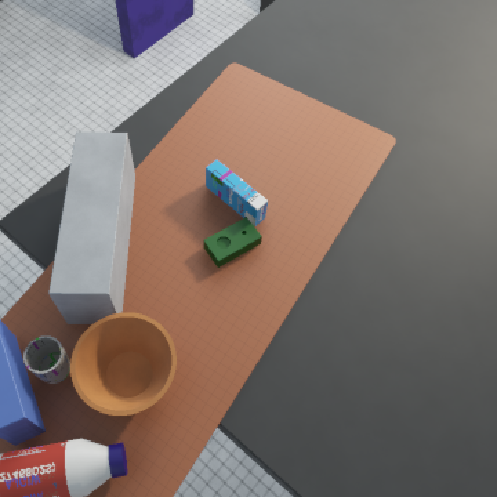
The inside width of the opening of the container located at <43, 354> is 3 cm.
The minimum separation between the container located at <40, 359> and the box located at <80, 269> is 3 cm.
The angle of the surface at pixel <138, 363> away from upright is 89°.
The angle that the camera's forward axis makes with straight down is 29°.
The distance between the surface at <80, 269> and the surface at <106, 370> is 12 cm.
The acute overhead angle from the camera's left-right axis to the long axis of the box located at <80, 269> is 89°.
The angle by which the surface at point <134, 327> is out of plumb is 26°.
